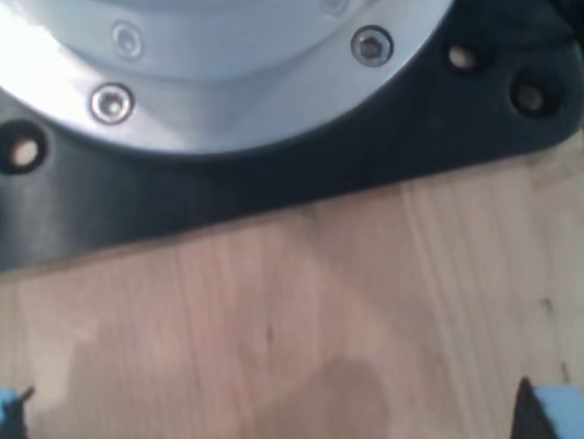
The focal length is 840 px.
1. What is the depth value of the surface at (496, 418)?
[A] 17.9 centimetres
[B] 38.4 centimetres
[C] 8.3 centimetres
[A]
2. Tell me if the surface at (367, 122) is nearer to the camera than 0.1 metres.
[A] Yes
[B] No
[B]
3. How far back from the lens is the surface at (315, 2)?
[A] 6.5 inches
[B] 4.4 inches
[B]
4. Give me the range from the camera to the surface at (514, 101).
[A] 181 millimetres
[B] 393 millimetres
[A]
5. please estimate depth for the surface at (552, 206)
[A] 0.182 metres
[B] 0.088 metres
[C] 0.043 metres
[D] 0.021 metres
[A]
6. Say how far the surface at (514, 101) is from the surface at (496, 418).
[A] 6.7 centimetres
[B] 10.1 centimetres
[A]
